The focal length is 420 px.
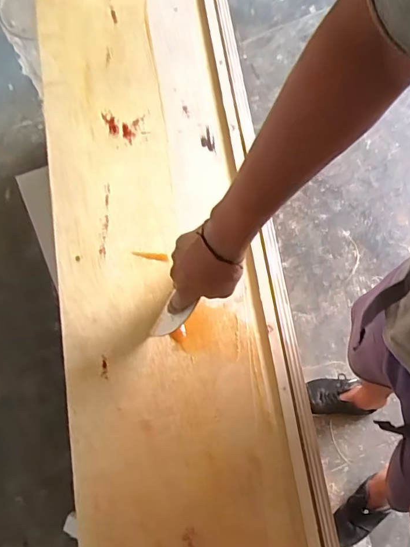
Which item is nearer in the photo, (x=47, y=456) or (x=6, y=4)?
(x=47, y=456)

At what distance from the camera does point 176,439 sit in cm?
53.7

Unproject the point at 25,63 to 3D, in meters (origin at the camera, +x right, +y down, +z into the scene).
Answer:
(-0.605, -0.696, 1.776)

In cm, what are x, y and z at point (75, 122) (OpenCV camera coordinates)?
(-19.2, -21.9, 76.1)

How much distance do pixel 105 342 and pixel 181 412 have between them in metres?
0.149

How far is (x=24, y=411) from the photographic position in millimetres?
1305

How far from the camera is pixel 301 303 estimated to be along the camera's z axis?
4.295ft

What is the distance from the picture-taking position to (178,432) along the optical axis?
0.541m

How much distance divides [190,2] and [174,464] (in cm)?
78.3

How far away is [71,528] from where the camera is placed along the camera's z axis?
3.665ft

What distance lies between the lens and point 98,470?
0.528 meters

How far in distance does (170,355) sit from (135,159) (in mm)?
320

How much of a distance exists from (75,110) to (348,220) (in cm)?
94.6

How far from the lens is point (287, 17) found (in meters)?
1.779

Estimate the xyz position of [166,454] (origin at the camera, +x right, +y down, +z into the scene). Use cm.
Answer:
(-4.8, 24.3, 53.0)

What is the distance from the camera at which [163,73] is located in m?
0.783

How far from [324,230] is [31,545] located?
1271 millimetres

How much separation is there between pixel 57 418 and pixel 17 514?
0.277 meters

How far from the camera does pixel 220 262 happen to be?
1.555 feet
